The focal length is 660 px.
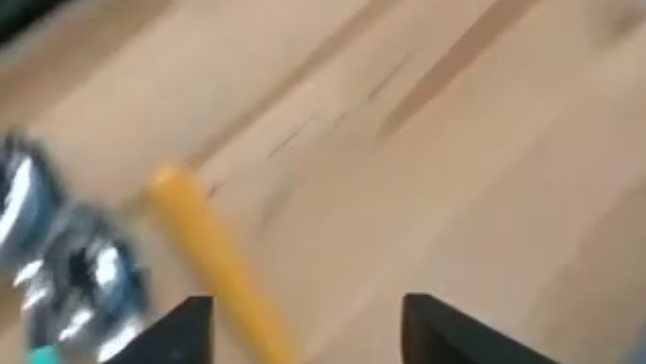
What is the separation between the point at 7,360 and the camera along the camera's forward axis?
234 mm

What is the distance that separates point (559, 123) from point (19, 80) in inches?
9.44

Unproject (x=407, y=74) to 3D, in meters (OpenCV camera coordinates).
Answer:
(0.037, -0.048, 0.308)

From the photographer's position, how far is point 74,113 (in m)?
0.271

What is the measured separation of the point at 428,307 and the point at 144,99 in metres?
0.209

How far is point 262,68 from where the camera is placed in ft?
0.969

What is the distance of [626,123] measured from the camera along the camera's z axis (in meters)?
0.321

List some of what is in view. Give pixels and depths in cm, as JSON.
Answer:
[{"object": "orange-handled spoon", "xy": [248, 303], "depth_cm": 25.8}]

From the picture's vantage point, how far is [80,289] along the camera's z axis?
24.0cm

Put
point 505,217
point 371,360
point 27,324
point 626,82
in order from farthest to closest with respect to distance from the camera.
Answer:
point 626,82
point 505,217
point 371,360
point 27,324

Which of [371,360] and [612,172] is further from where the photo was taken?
[612,172]

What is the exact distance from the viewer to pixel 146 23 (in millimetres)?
292

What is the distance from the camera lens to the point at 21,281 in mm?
243

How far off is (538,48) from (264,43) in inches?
5.11

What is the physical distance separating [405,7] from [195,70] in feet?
0.343

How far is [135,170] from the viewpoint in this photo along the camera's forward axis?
0.269 meters

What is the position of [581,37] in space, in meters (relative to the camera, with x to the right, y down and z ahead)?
(0.122, -0.068, 0.332)

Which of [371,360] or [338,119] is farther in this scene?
[338,119]
